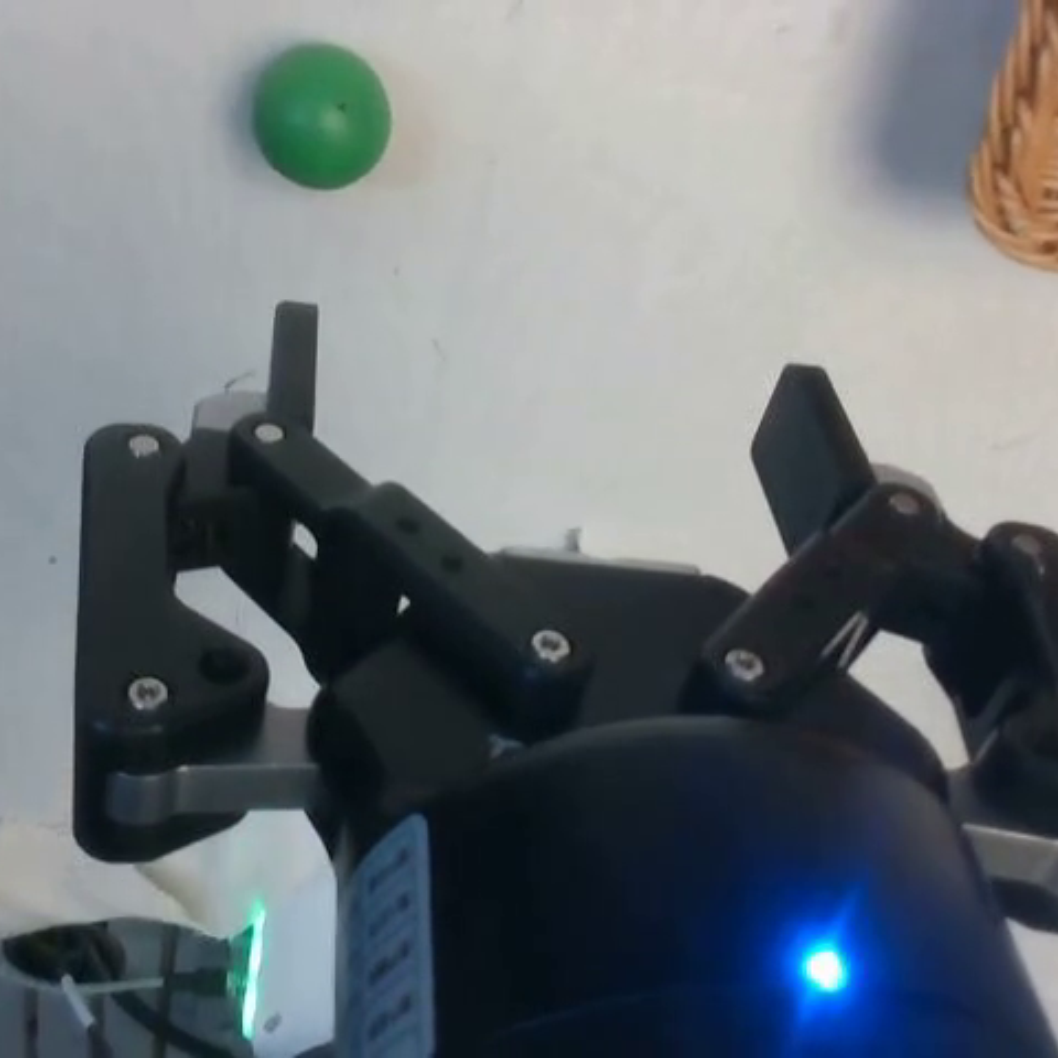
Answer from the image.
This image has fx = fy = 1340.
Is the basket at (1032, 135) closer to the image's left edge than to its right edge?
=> no
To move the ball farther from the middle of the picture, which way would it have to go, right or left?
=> left
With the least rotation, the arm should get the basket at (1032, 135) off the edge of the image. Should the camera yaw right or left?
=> left
